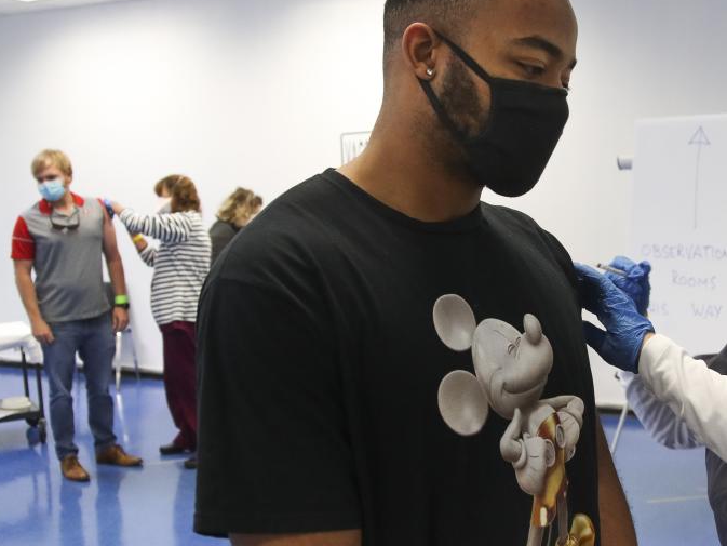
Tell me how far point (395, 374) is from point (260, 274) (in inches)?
6.5

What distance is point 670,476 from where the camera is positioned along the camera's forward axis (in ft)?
15.8

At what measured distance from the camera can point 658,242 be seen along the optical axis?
4688mm

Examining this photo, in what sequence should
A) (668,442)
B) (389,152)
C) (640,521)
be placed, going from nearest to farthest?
(389,152) < (668,442) < (640,521)

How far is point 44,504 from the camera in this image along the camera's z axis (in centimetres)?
478

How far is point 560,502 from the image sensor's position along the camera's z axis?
1.07 m

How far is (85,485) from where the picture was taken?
5.06 meters

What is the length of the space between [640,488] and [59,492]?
2.93 m

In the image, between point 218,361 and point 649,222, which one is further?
point 649,222

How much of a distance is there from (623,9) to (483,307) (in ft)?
17.9

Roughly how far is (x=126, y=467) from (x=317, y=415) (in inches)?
187

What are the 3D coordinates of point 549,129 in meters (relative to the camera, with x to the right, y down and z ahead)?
(0.21, -0.16, 1.09)

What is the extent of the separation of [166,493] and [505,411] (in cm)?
415

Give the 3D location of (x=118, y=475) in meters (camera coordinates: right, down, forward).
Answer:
(-1.33, 1.10, 5.23)

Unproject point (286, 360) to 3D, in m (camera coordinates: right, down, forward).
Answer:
(-0.07, 0.08, 0.89)

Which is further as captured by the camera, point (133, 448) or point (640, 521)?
point (133, 448)

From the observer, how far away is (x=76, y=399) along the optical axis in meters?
7.24

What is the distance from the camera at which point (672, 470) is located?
490 cm

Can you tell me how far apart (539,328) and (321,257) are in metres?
0.30

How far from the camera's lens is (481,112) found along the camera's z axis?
40.6 inches

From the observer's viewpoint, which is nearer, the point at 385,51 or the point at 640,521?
the point at 385,51

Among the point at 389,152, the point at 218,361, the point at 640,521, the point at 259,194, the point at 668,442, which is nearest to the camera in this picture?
the point at 218,361

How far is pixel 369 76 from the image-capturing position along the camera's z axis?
6836mm
